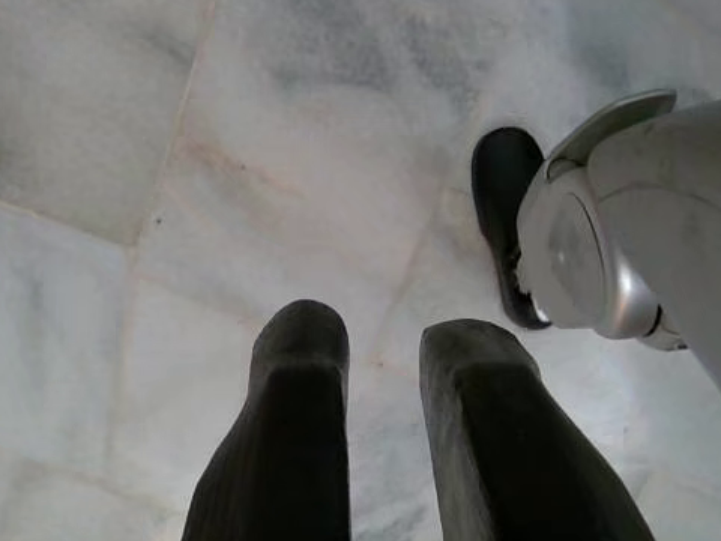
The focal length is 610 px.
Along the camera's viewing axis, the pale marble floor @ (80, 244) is 25.3 inches out.
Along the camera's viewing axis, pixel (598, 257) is 10.5 inches out.
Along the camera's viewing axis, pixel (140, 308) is 25.6 inches out.
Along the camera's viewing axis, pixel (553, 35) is 23.0 inches out.
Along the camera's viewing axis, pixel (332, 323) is 4.3 inches out.
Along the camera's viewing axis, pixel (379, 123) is 23.9 inches out.
